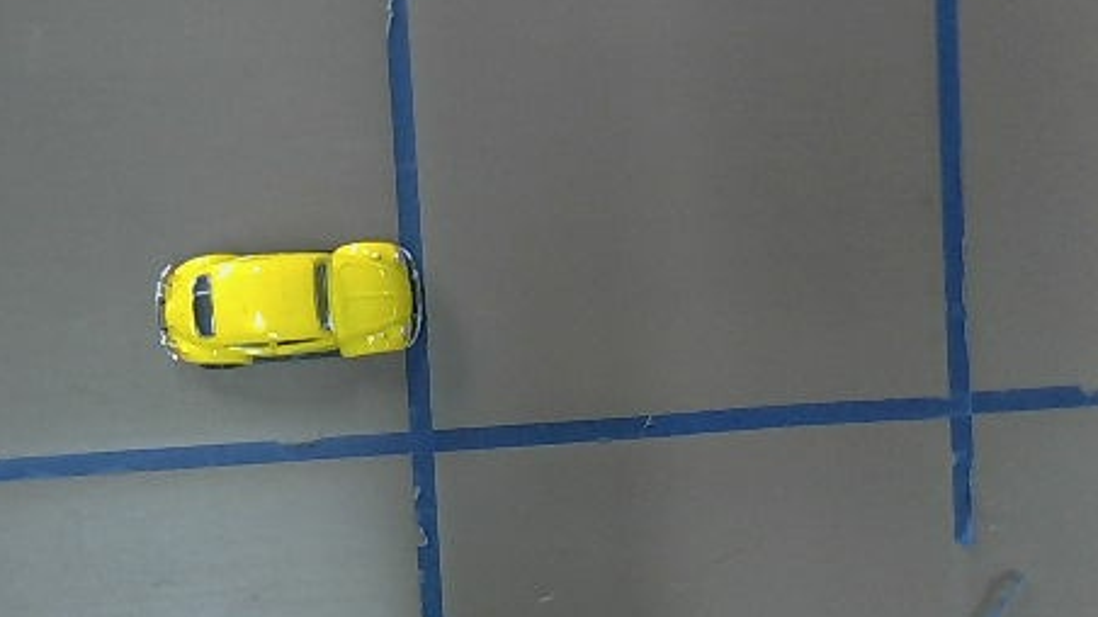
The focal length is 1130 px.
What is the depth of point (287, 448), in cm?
50.3
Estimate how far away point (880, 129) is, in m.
0.497
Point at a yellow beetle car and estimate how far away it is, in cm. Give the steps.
Pixel: (278, 307)
Endpoints: (157, 315), (419, 294)
Size in pixels = √((419 − 157)² + (315 − 294)²) = 263 px
Physical size ≈ 11.2 cm
Distance = focal length × physical size / size in pixels = 1130 × 11.2 / 263 = 48.1 cm
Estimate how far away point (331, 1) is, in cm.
49.4
